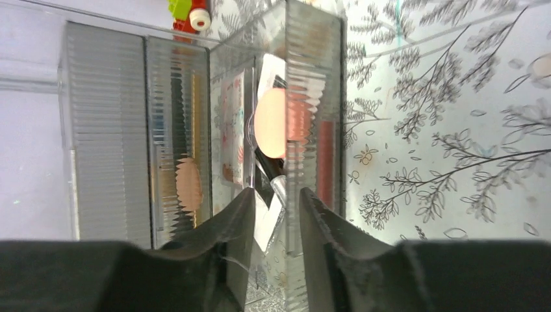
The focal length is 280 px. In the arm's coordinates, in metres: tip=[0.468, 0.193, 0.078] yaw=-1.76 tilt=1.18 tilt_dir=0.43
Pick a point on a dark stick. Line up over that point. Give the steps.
Dark stick: at (265, 168)
Going straight down, the gripper lands at: (360, 185)
Gap right in the picture: about -0.087 m
Gap up in the picture: about 0.009 m
Picture right, in the arm's axes = (cos(yaw), sin(yaw)) = (cos(-1.76), sin(-1.76)) = (-0.188, -0.982)
Picture up, in the arm's axes = (-sin(yaw), cos(yaw)) = (0.982, -0.188)
Move = gap right * picture right + gap up * picture up = -0.087 * (-0.188, -0.982) + 0.009 * (0.982, -0.188) = (0.025, 0.084) m
New position = tip + move = (0.468, 0.193) + (0.025, 0.084) = (0.493, 0.277) m
Distance to move = sqrt(0.025^2 + 0.084^2) = 0.088 m
Lined up before moving (within 0.02 m)? 0.088 >= 0.02, so no
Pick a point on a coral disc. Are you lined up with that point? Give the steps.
Coral disc: at (269, 124)
Going straight down, the gripper lands at: (360, 185)
Gap right in the picture: about -0.068 m
Gap up in the picture: about 0.045 m
Picture right, in the arm's axes = (cos(yaw), sin(yaw)) = (cos(-1.76), sin(-1.76)) = (-0.188, -0.982)
Picture up, in the arm's axes = (-sin(yaw), cos(yaw)) = (0.982, -0.188)
Move = gap right * picture right + gap up * picture up = -0.068 * (-0.188, -0.982) + 0.045 * (0.982, -0.188) = (0.057, 0.058) m
New position = tip + move = (0.468, 0.193) + (0.057, 0.058) = (0.525, 0.251) m
Distance to move = sqrt(0.057^2 + 0.058^2) = 0.081 m
Lined up (within 0.02 m)? 0.081 >= 0.02, so no
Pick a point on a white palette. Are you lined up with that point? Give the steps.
White palette: at (271, 68)
Going straight down, the gripper lands at: (360, 185)
Gap right in the picture: about -0.086 m
Gap up in the picture: about 0.097 m
Picture right, in the arm's axes = (cos(yaw), sin(yaw)) = (cos(-1.76), sin(-1.76)) = (-0.188, -0.982)
Picture up, in the arm's axes = (-sin(yaw), cos(yaw)) = (0.982, -0.188)
Move = gap right * picture right + gap up * picture up = -0.086 * (-0.188, -0.982) + 0.097 * (0.982, -0.188) = (0.111, 0.066) m
New position = tip + move = (0.468, 0.193) + (0.111, 0.066) = (0.579, 0.259) m
Distance to move = sqrt(0.111^2 + 0.066^2) = 0.129 m
Lined up (within 0.02 m)? 0.129 >= 0.02, so no
